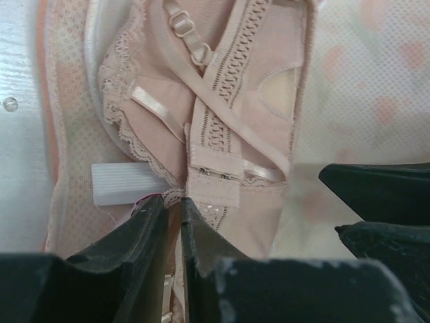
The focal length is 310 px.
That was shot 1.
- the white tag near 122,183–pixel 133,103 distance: 4.1 cm
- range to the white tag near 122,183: 15.1 cm
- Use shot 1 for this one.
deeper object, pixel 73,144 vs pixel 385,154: pixel 385,154
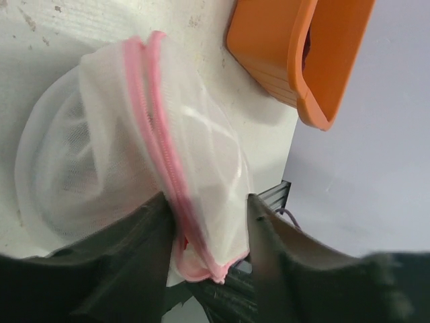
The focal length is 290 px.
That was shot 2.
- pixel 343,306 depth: 3.4 cm
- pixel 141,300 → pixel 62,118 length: 14.7 cm
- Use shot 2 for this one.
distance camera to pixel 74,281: 4.8 cm
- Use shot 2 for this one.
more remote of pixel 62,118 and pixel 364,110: pixel 364,110
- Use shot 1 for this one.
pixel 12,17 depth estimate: 13.5 cm
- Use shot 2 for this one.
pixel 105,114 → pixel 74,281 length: 10.9 cm
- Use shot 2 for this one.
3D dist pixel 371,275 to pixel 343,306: 0.6 cm
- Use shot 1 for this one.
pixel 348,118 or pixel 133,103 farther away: pixel 348,118
